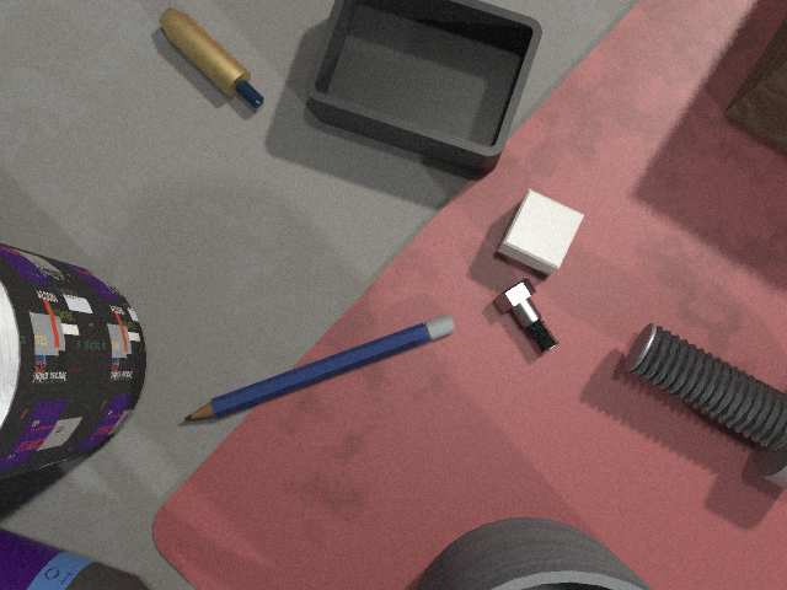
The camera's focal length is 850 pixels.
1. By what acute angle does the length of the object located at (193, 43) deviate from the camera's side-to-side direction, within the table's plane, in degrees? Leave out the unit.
44
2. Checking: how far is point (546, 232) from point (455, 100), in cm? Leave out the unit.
6.4
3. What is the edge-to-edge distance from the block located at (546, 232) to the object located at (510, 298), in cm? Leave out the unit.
0.5
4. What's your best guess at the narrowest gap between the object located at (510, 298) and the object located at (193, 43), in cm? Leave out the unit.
11.3
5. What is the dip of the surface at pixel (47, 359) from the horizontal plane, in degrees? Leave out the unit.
90
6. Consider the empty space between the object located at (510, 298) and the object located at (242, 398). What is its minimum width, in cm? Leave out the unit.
1.7
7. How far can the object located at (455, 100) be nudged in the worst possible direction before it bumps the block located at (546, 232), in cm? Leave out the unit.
1.5
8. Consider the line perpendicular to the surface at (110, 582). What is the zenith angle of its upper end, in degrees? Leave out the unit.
77
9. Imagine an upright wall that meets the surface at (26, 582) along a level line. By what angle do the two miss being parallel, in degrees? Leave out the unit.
38
